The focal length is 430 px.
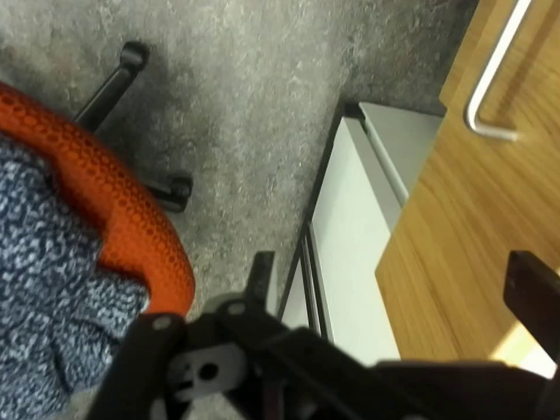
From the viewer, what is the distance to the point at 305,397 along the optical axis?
83mm

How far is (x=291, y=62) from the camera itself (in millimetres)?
962

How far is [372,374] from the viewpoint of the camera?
0.271ft

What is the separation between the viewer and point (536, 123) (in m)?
0.188

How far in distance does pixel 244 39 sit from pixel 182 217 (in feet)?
1.671

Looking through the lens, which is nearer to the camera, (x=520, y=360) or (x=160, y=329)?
(x=160, y=329)

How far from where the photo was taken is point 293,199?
116.8 cm

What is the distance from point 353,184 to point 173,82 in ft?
1.647

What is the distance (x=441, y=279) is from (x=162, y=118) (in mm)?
920

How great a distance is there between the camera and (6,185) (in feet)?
1.658

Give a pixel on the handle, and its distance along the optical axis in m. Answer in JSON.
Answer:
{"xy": [493, 70], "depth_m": 0.181}

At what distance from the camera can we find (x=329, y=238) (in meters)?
0.895

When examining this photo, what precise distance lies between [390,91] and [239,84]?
1.164ft

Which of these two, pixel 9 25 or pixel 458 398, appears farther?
pixel 9 25

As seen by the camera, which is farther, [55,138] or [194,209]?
[194,209]

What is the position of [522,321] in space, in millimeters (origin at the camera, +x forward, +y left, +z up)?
(142, -83, -38)

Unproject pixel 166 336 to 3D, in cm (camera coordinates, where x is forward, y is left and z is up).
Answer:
(10.4, 2.7, -3.0)

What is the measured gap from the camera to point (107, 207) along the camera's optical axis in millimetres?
605
